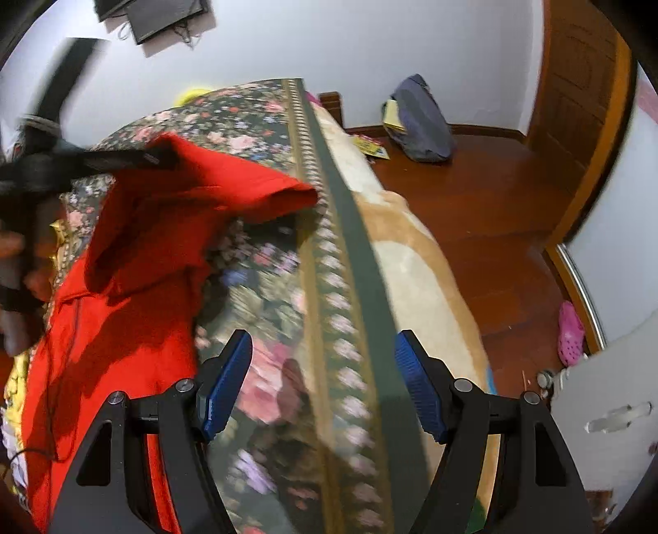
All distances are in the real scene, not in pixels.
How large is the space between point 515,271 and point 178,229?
97.6 centimetres

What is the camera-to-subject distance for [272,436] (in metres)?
0.127

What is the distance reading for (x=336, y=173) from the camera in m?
0.318

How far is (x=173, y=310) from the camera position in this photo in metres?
0.178

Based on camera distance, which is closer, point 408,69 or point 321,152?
point 321,152

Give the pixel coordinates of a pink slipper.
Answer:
(572, 333)

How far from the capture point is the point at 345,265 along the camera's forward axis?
0.670 ft

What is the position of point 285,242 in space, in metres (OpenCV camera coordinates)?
(-0.032, -0.026, 0.223)

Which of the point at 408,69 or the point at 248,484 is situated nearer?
the point at 248,484

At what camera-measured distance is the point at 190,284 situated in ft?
0.633

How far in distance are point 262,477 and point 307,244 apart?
18.4cm

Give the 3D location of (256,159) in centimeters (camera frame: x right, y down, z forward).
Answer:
(-10.8, -18.8, 38.6)

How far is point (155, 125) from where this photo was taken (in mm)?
494

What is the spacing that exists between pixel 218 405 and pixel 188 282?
0.152 meters

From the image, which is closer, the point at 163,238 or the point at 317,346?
the point at 317,346

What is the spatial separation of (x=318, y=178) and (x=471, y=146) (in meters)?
1.397

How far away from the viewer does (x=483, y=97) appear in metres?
1.012

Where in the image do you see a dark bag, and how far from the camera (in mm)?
(420, 119), 991 mm

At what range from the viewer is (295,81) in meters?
0.552
